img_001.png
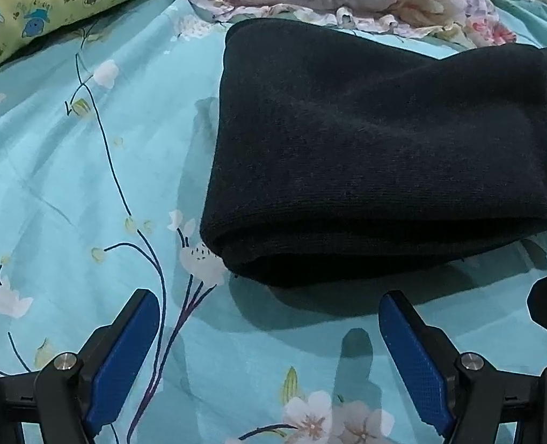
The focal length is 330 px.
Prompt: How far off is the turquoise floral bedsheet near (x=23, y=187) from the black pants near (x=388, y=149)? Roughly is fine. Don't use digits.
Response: two hundred one millimetres

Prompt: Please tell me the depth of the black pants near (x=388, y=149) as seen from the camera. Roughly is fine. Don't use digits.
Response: one hundred eight millimetres

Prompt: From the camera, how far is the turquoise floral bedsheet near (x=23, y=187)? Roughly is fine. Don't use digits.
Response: one hundred sixty-one millimetres

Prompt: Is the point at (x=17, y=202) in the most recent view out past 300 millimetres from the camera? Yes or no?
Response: no

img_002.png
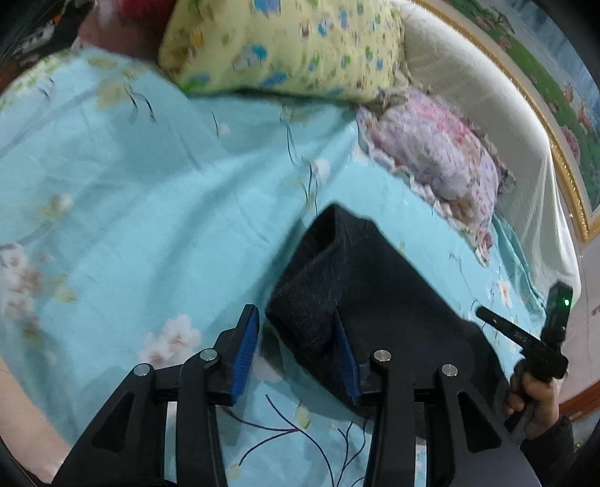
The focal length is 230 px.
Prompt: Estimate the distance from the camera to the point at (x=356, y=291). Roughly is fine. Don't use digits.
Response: one hundred fifty millimetres

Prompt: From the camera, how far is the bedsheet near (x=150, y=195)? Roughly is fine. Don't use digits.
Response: one hundred thirty-three millimetres

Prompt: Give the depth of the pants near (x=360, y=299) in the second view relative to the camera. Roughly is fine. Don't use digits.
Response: one hundred fifty-one millimetres

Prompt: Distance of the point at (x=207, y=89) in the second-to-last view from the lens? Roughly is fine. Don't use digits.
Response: two hundred forty-two millimetres

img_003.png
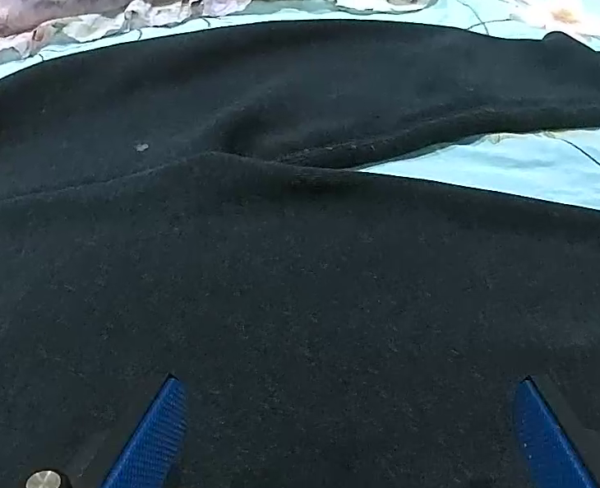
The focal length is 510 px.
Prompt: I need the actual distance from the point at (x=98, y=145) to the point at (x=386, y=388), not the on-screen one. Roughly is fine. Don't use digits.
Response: one hundred ninety-eight millimetres

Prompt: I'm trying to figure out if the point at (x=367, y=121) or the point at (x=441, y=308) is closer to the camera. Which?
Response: the point at (x=441, y=308)

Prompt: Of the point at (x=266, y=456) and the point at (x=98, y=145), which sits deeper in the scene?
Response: the point at (x=98, y=145)

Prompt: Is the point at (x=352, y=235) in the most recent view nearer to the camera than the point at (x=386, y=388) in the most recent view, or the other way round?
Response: the point at (x=386, y=388) in the most recent view

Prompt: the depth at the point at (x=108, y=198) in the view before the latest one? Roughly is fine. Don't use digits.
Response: one hundred ten millimetres

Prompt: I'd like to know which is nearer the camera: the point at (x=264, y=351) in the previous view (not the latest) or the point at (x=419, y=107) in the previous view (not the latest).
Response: the point at (x=264, y=351) in the previous view (not the latest)

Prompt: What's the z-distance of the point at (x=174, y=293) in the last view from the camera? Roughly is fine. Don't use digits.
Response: one hundred eighty-two millimetres

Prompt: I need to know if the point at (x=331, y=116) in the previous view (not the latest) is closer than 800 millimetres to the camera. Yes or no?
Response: yes

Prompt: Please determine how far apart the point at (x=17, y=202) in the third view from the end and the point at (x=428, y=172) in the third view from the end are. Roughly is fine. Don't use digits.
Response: two hundred thirteen millimetres

